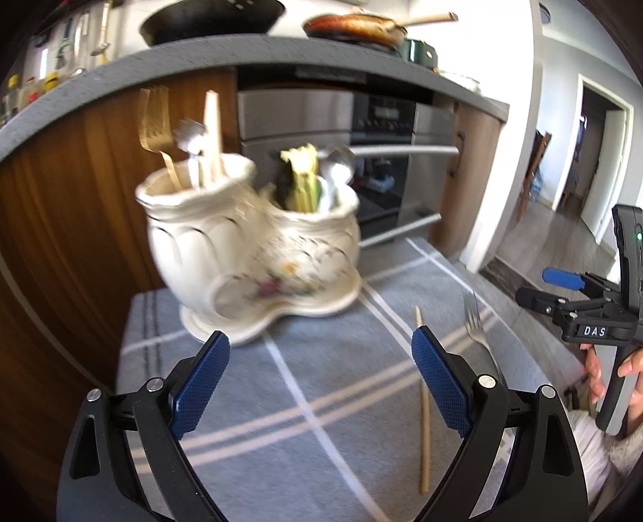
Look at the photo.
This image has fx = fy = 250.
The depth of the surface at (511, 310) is 0.90 metres.
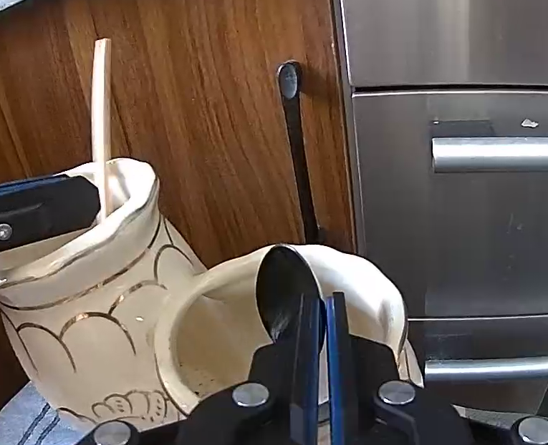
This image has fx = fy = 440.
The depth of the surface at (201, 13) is 0.28 metres.
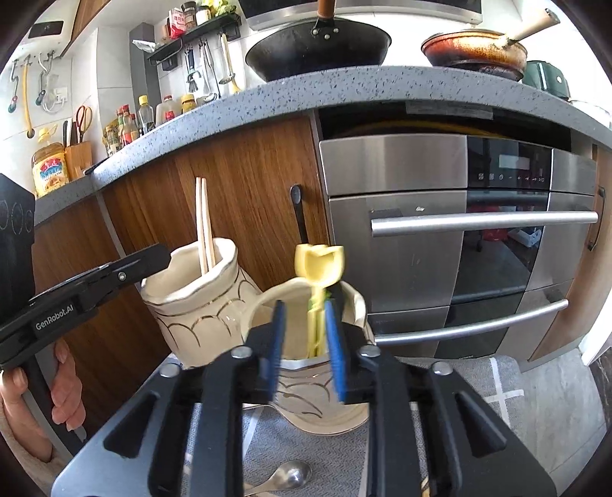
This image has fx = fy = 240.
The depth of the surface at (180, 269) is 0.19 metres.
